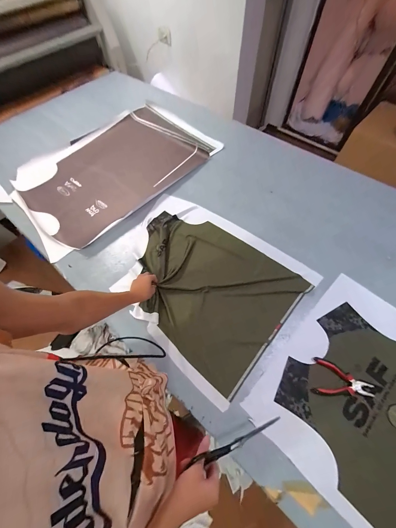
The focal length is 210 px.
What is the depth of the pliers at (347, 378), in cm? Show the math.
Edge pixels: (314, 362), (378, 386)
True span parallel to the image plane ≈ 19.3 cm
Apparent span = sqrt((378 - 314)^2 + (386 - 362)^2) = 68 px
Distance from the camera = focal length * true span / apparent span = 210 * 19.3 / 68 = 59.6 cm
